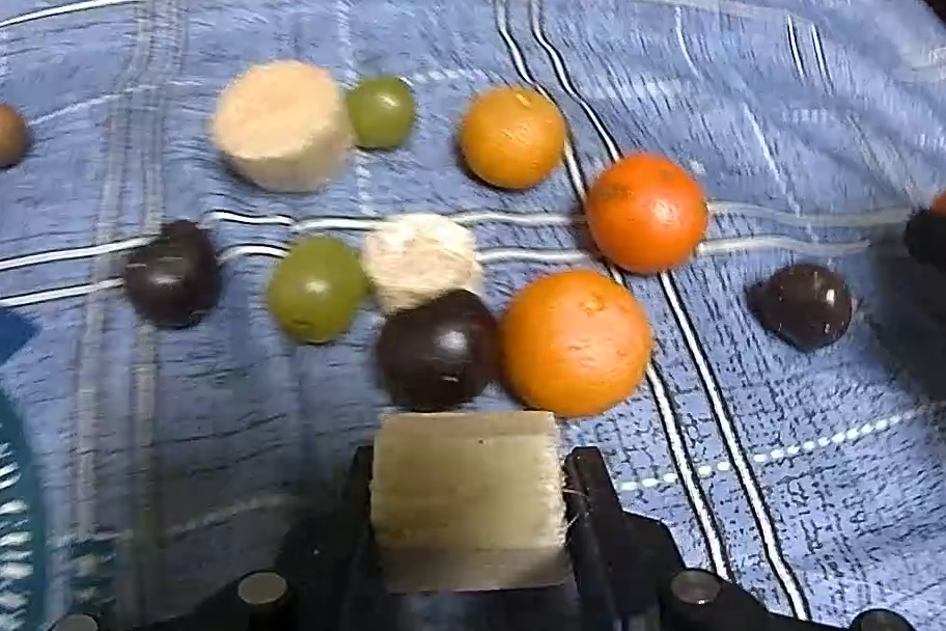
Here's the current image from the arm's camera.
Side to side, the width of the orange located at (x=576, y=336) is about 1.4 in.
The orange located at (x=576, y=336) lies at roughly 5.4 in from the camera.
